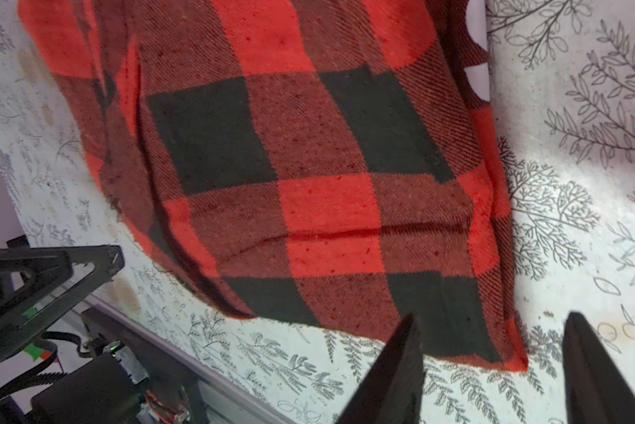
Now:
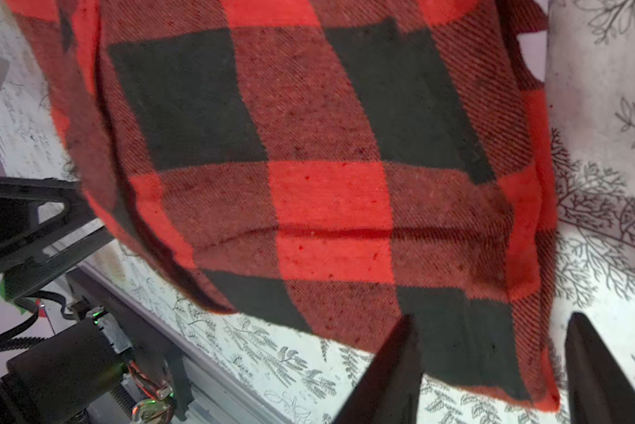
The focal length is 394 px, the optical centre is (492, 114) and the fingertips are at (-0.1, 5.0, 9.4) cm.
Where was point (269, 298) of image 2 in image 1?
[282, 296]
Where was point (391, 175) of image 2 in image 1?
[377, 183]
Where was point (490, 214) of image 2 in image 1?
[456, 207]
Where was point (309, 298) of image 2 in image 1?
[316, 292]
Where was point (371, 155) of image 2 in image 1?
[360, 168]
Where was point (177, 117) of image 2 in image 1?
[202, 150]
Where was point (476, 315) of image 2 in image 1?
[451, 291]
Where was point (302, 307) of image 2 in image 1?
[310, 301]
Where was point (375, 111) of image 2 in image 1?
[360, 133]
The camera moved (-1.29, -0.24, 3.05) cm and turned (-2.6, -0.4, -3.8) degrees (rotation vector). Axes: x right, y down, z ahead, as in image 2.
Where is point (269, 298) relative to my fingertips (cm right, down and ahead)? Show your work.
Match in image 1: (282, 296)
Lens distortion: small
Without the rotation = (282, 296) rotated by (2.6, 0.4, 3.8) degrees = (279, 260)
Disparity in y = 260 - 298 = -38 px
Pixels from centre = 260 - 114 = 146 px
Depth = (focal length * move down - pixels from centre * move ahead) / disparity = (394 * (-0.24) - 146 * 3.05) / (-38) = (-94.56 - 445.3) / (-38) = -539.86 / (-38) = 14.2 cm
Right of the camera ~ -8.1 cm
Down from the camera ~ 6.2 cm
From the fingertips = (right, down, depth) - fingertips = (-8.1, 6.2, 14.2) - (-0.1, 5.0, 9.4) = (-8.0, 1.2, 4.8) cm
Would closing now pinch that exact spot? no
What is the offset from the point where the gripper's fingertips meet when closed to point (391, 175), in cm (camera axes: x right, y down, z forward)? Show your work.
Match in image 1: (377, 183)
Lens distortion: small, but non-square pixels can throw off triangulation
Depth by eye ~ 11.4 cm
Right of the camera = (x - centre x) * depth / focal length = (391 - 492) * 11.4 / 394 = -2.9 cm
Down from the camera = (y - centre y) * depth / focal length = (175 - 114) * 11.4 / 394 = 1.8 cm
From the fingertips = (right, down, depth) - fingertips = (-2.9, 1.8, 11.4) - (-0.1, 5.0, 9.4) = (-2.8, -3.2, 2.0) cm
Would closing now pinch that exact spot? no
